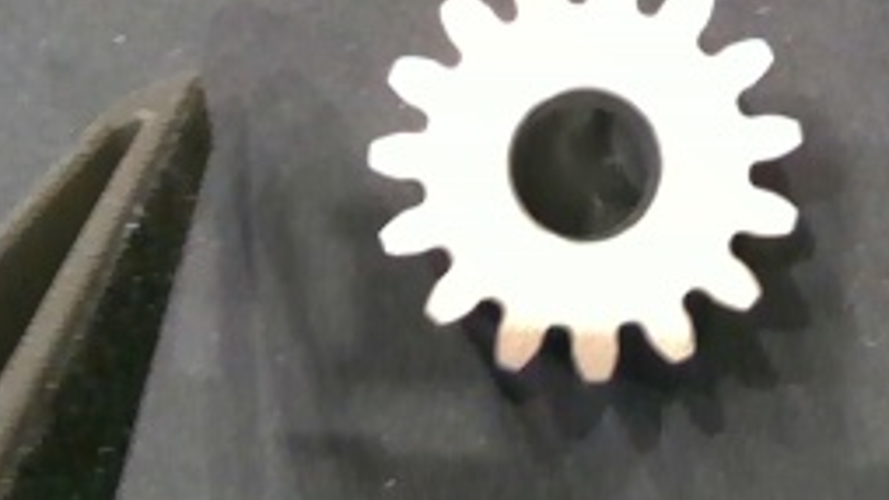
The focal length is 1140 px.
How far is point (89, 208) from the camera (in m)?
0.105
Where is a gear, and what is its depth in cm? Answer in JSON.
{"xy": [582, 152], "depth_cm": 13.7}
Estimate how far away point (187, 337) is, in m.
0.137
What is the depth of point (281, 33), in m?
0.139
